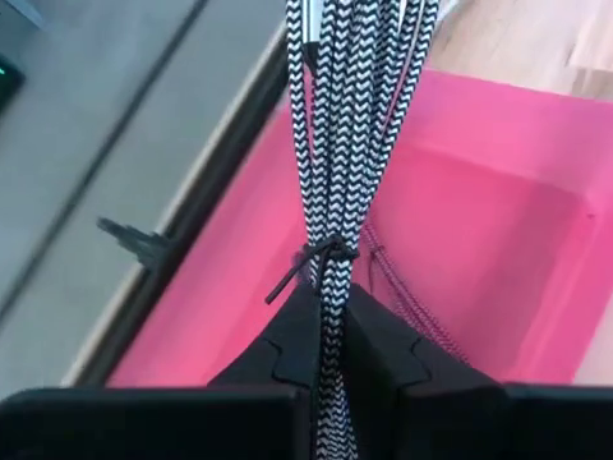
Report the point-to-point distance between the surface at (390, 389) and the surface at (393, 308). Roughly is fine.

around 188 mm

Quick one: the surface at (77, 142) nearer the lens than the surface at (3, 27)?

yes

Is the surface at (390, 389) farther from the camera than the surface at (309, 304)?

no

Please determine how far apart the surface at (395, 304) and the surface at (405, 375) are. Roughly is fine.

around 189 mm

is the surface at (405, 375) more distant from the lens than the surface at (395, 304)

no

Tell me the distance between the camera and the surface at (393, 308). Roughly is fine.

around 245 mm

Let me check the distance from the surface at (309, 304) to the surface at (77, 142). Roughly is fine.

around 2233 mm

